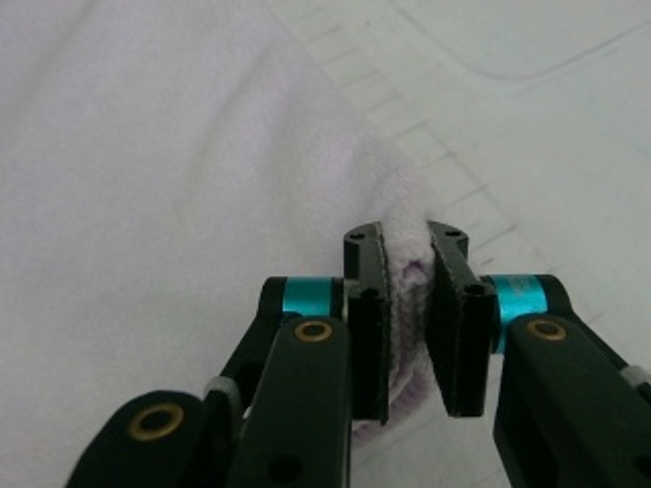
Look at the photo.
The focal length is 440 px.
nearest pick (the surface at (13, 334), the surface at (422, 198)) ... the surface at (422, 198)
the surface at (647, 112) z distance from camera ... 15.9 cm
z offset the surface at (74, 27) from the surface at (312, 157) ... 8.4 cm
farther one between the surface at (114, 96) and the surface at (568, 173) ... the surface at (114, 96)
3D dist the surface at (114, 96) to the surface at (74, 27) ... 7.3 cm
